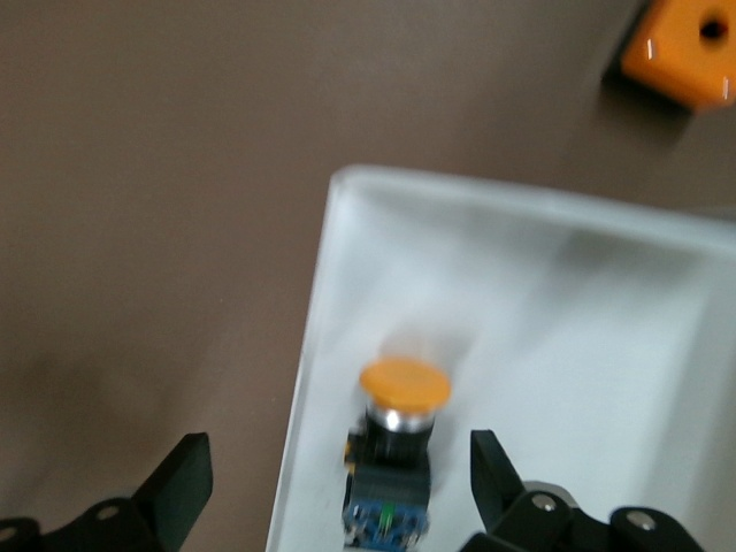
What distance along the pointing axis separates the jaws from the drawer located at (552, 286)? Tell me briefly.
Answer: 4.3 inches more.
does the gripper need to shift right to line up with the button located at (397, 442)
(yes/no)
Answer: Yes
If the end effector travels 1.3 inches straight along where it's pointed, does it stop short of the button located at (397, 442)? (yes/no)
Answer: Yes
on the wrist cam picture how far up or down is the drawer located at (552, 286) from where the fingers aim
Answer in a sentence.
Answer: Moving 1.6 inches up aligns it.
Compared with the jaws, is the drawer located at (552, 286) on the left or the right? Answer in a sentence.
Answer: It's right for the drawer located at (552, 286).
